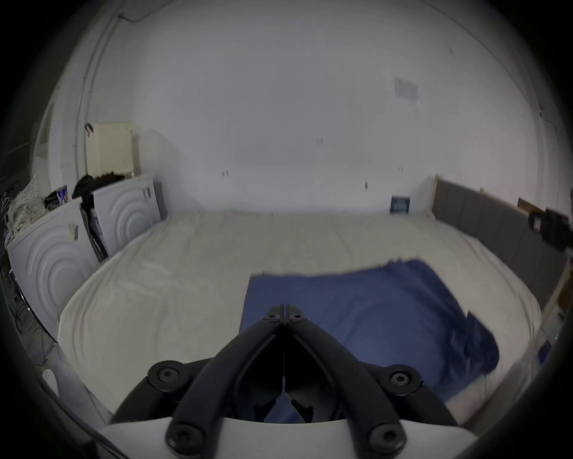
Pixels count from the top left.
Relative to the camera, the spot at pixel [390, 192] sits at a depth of 1.073m.
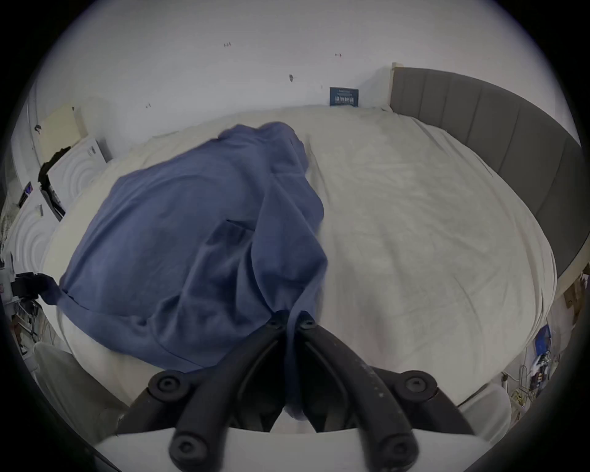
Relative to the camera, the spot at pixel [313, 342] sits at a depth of 0.070m.
